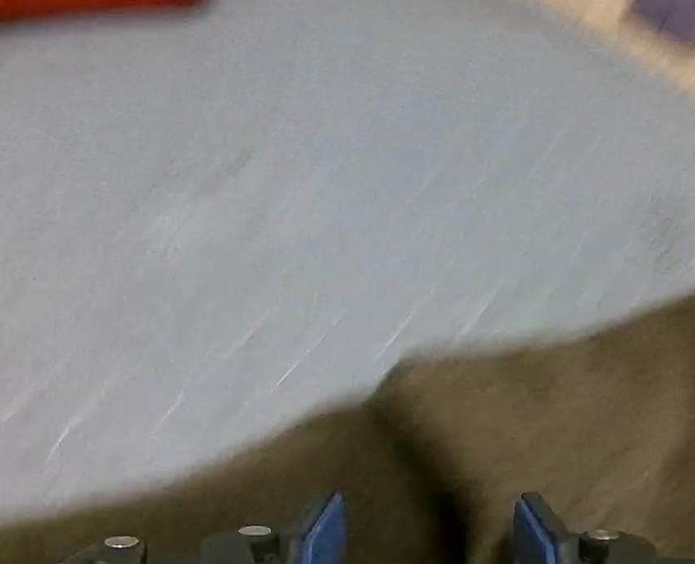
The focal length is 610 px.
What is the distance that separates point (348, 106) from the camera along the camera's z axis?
0.534m

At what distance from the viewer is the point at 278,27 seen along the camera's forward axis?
70.6 centimetres

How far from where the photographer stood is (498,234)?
16.02 inches

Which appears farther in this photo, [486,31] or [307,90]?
[486,31]

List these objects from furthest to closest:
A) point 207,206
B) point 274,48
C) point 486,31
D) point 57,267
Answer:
point 486,31, point 274,48, point 207,206, point 57,267

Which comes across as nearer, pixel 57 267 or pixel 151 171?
pixel 57 267

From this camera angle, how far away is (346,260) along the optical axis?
351 millimetres

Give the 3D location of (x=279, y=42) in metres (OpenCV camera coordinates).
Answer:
(-0.083, -0.272, 0.654)

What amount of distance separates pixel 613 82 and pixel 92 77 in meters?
0.741

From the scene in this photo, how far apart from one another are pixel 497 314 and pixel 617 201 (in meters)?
0.246

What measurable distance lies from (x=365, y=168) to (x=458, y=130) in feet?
0.457

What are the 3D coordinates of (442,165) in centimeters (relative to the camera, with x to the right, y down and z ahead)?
(7.3, -9.4, 47.6)

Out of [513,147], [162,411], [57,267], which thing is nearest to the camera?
[162,411]

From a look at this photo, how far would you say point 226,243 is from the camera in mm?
344

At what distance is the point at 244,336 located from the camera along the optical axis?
0.290 m

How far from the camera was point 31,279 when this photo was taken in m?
0.296

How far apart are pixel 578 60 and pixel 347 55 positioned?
46.7 cm

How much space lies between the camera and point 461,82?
658 mm

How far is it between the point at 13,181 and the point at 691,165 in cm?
70.4

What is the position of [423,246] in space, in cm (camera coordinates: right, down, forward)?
(4.7, -2.2, 37.8)

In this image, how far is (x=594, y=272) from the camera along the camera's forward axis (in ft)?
1.312

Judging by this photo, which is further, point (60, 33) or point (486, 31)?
point (486, 31)

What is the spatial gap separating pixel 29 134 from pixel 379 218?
0.278 metres
